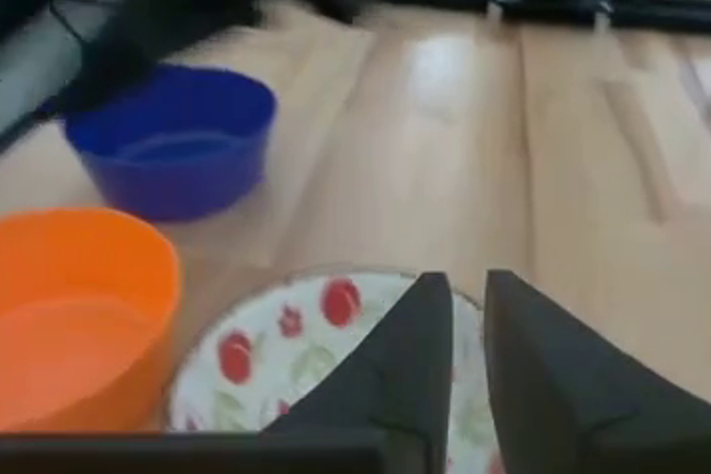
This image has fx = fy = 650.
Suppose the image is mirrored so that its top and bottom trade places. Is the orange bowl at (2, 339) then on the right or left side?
Left.

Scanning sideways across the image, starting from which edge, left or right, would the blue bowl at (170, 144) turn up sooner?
Left.

